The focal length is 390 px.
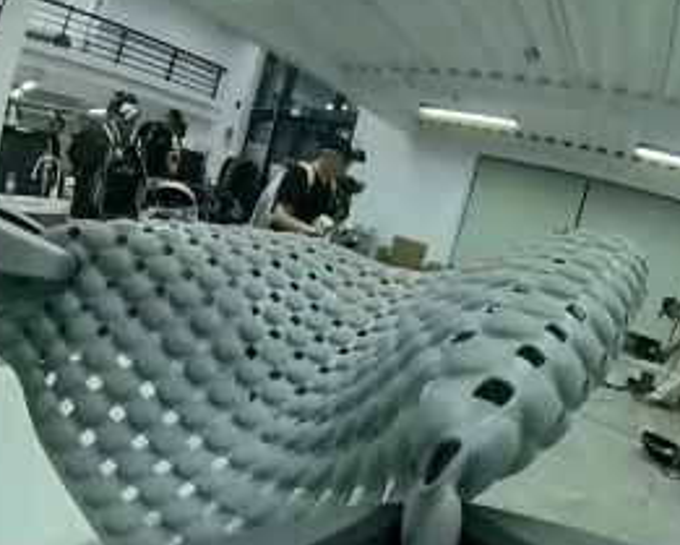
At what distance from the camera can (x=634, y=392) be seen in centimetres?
372.0

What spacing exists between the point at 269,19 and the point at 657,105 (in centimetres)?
362.4

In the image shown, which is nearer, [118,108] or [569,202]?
[118,108]

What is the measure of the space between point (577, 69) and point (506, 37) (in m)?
0.655

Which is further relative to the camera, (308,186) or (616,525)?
(308,186)

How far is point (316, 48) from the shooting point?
13.325 feet

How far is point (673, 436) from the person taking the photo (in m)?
2.594

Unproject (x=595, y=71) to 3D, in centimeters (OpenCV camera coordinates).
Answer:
(200.0, -171.8, 258.8)

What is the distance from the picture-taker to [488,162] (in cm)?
466.8

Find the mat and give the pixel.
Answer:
(267, 358)

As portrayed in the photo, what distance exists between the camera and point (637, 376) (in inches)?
149.47

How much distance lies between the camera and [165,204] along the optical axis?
3339 mm

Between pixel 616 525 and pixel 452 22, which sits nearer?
pixel 616 525

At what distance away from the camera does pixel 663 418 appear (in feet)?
9.784

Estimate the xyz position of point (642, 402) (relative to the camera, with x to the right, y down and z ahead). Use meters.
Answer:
(3.382, 1.470, 3.410)

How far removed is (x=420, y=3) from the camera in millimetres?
2639

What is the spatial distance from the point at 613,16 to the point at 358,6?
1968 mm

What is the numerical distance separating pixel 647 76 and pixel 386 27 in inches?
87.84
